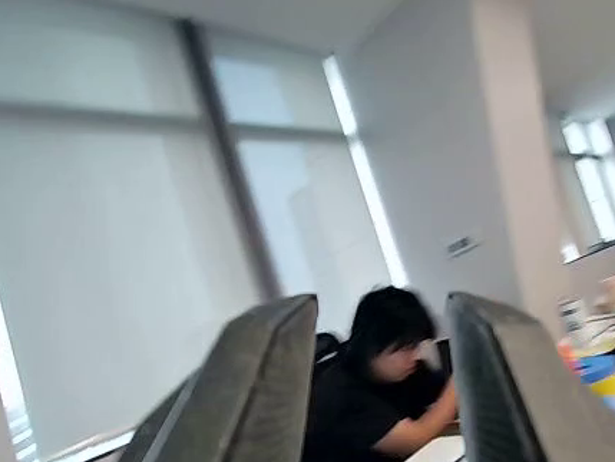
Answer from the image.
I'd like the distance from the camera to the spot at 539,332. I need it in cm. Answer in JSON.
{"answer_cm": 6.5}

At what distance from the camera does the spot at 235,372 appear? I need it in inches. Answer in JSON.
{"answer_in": 2.6}

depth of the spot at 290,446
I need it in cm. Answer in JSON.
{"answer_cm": 7.5}

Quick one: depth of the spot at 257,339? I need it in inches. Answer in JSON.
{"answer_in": 2.8}

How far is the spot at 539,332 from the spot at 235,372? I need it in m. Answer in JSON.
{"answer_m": 0.049}

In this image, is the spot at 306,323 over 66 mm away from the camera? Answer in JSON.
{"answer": true}

